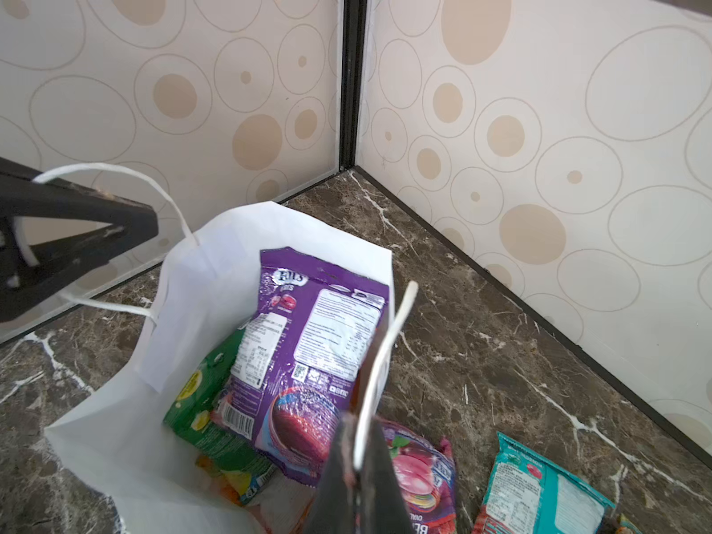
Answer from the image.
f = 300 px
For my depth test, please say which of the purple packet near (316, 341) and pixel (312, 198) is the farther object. pixel (312, 198)
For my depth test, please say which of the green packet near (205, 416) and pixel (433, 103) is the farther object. pixel (433, 103)
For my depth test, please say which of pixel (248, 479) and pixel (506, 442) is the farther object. pixel (506, 442)
